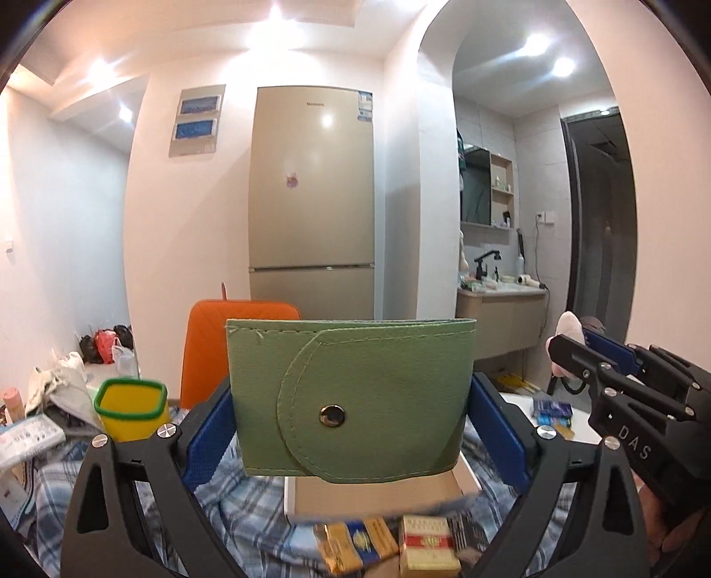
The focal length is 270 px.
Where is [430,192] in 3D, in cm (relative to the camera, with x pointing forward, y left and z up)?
(122.2, -37.1, 50.4)

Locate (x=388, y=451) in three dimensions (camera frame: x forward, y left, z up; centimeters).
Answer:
(9.3, -1.3, -6.0)

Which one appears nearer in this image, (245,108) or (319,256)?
(319,256)

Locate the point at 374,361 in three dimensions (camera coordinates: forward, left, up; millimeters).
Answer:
(93, -7, -23)

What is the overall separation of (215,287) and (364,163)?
106.1cm

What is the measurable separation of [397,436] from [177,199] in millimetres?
1699

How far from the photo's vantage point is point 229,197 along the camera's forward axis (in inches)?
53.76

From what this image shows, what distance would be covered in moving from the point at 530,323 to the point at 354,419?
1.887m

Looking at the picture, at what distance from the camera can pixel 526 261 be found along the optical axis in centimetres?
187.1

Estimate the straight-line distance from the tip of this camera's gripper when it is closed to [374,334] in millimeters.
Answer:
44

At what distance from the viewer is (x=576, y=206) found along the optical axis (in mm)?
1388

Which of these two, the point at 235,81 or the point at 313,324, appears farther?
the point at 235,81

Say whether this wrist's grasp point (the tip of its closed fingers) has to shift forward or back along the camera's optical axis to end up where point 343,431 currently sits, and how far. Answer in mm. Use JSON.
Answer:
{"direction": "back", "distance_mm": 39}

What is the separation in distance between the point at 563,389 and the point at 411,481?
2155 millimetres

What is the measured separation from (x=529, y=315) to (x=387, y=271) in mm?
990

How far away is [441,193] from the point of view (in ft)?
4.049

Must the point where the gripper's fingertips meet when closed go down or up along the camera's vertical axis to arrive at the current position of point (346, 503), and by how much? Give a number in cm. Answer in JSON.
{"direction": "down", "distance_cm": 23.1}

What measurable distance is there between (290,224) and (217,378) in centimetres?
62.9

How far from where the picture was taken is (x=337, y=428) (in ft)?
0.300

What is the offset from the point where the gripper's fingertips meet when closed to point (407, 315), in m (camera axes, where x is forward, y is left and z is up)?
(1.278, -0.279, -0.063)

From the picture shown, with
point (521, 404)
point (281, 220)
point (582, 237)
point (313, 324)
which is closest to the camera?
point (313, 324)

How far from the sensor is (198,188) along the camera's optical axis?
1.301 meters

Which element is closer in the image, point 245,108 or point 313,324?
point 313,324

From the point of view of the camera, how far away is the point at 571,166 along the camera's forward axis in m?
1.329

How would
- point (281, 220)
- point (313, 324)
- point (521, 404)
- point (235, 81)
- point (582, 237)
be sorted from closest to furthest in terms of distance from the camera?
point (313, 324) → point (521, 404) → point (281, 220) → point (235, 81) → point (582, 237)

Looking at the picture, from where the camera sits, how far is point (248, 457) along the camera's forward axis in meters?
0.089

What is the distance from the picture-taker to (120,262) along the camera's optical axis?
234.1 centimetres
